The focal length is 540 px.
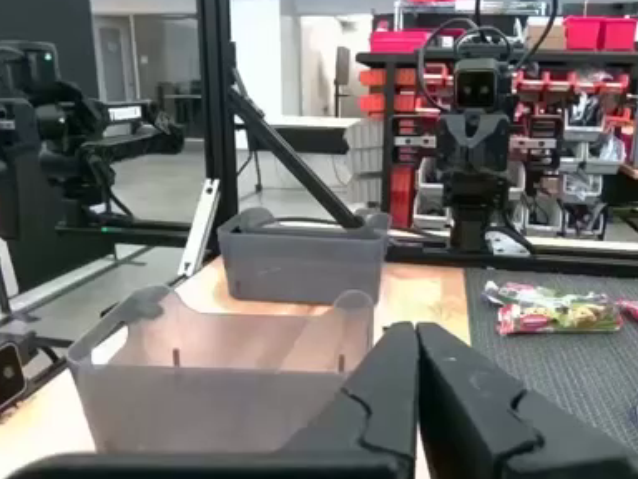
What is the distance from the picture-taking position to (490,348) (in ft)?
1.715

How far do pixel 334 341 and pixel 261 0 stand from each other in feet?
14.797

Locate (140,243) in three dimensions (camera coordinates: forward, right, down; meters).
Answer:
(0.967, -0.308, 0.008)

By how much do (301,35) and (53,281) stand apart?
2.648 meters

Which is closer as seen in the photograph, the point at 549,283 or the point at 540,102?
the point at 549,283

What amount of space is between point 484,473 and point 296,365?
44.1cm

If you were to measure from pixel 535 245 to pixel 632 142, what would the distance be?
1835 mm

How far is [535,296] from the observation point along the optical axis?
59.8 centimetres

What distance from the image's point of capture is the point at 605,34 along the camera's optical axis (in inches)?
88.08

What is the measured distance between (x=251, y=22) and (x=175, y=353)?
4.502 meters

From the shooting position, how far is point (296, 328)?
0.496m

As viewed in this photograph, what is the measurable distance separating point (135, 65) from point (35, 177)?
392.6 centimetres

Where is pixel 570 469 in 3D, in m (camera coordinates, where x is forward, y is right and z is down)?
(0.044, 0.021, 0.020)

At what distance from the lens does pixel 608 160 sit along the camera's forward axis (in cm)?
225.5

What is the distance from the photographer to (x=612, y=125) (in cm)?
228.0

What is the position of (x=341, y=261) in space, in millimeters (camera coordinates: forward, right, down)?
(626, 27, 26)

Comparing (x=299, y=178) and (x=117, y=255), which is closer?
(x=299, y=178)

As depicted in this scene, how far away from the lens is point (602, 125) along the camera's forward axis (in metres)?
2.241

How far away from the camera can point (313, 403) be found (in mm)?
334

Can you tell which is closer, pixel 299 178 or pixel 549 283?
pixel 549 283

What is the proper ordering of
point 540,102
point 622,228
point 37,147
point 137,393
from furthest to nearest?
point 622,228
point 540,102
point 37,147
point 137,393

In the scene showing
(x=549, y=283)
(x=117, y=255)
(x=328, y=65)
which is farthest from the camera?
(x=328, y=65)

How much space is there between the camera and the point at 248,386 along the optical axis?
332mm
